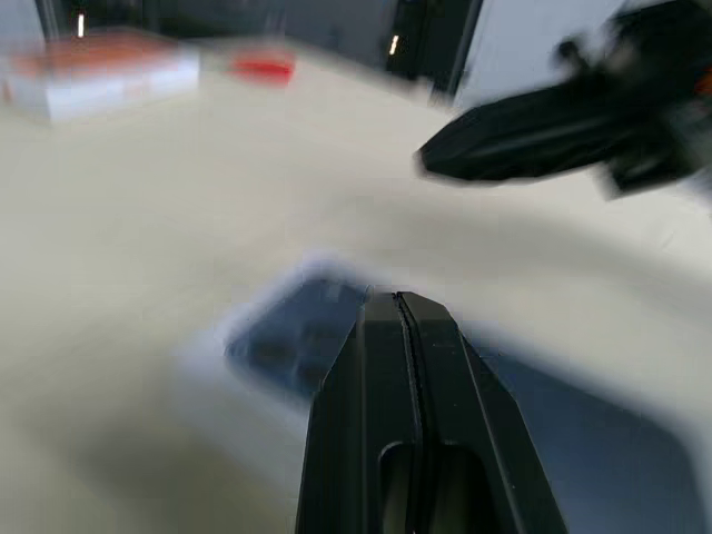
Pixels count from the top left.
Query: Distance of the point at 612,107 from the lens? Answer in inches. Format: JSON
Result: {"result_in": 6.0}
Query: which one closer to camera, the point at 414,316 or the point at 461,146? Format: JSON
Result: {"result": "point at 414,316"}
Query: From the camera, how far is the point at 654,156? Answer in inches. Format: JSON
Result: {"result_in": 6.3}
